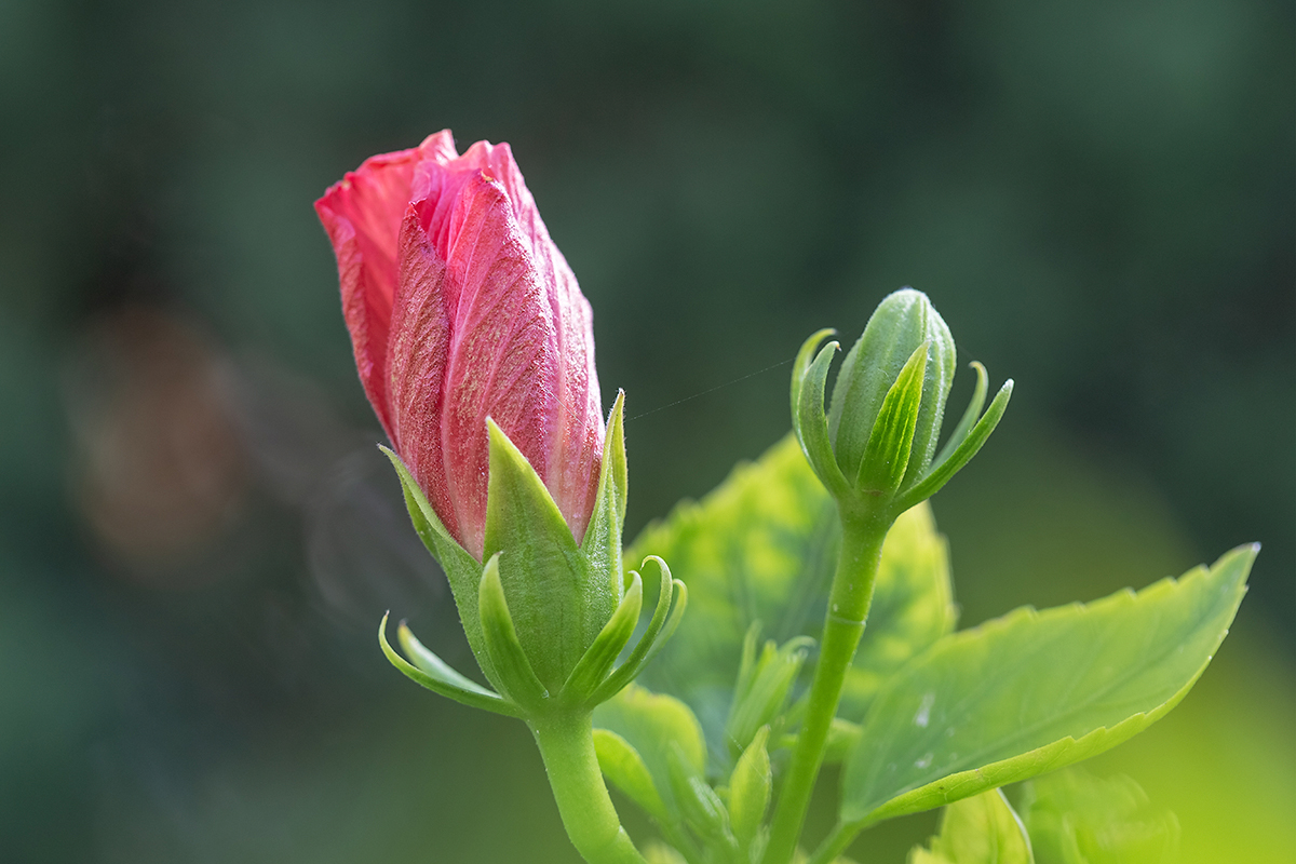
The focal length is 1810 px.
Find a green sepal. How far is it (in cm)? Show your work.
Location: (542, 566)
Edges: (487, 419), (572, 667)
Size in the image = √((572 − 487)² + (667 − 419)²) = 262 px
Physical size ≈ 2.6 cm
Depth = focal length × physical size / size in the image = 1810 × 2.6 / 262 = 18.0 cm
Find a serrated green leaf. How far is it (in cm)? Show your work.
Location: (1036, 690)
Edges: (845, 784), (1242, 593)
Size in the image = √((1242 − 845)² + (784 − 593)²) = 441 px
Physical size ≈ 4.8 cm
Depth = focal length × physical size / size in the image = 1810 × 4.8 / 441 = 19.7 cm
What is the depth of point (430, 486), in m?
0.184
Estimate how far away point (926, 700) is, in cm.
20.7
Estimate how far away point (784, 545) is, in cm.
23.7
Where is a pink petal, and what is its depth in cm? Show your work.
Location: (495, 349)
Edges: (460, 162), (480, 554)
Size in the image = √((480 − 460)² + (554 − 162)²) = 393 px
Physical size ≈ 3.9 cm
Depth = focal length × physical size / size in the image = 1810 × 3.9 / 393 = 18.0 cm
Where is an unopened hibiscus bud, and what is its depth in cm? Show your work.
Location: (491, 420)
Edges: (419, 145), (575, 705)
Size in the image = √((575 − 419)² + (705 − 145)²) = 581 px
Physical size ≈ 5.8 cm
Depth = focal length × physical size / size in the image = 1810 × 5.8 / 581 = 18.1 cm
